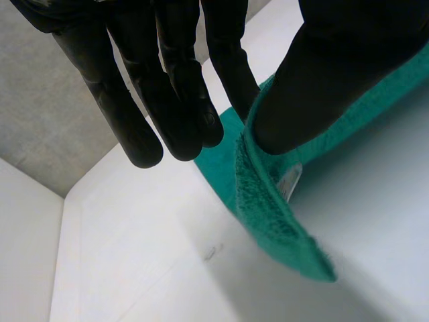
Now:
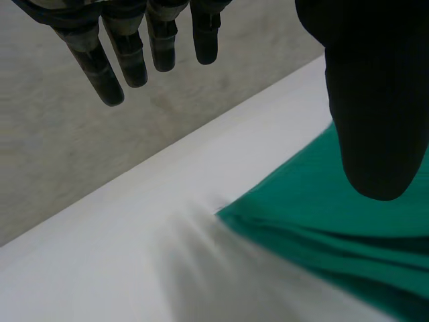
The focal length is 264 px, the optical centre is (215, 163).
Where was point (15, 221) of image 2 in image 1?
[100, 143]
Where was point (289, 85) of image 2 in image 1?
out of view
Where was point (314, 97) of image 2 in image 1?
out of view
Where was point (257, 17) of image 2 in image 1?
out of view
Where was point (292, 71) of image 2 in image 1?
out of view
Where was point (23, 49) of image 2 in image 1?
out of view
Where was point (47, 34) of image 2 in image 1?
out of view
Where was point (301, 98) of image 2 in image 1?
out of view
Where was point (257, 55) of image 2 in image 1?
out of view
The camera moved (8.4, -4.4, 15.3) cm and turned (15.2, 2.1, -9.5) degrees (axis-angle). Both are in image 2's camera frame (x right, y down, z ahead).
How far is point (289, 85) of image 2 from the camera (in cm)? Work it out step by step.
In image 1: out of view, so can't triangulate
Depth by eye ≈ 70.3 cm
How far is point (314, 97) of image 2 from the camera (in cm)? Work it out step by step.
In image 1: out of view, so can't triangulate
Depth by eye ≈ 56.9 cm
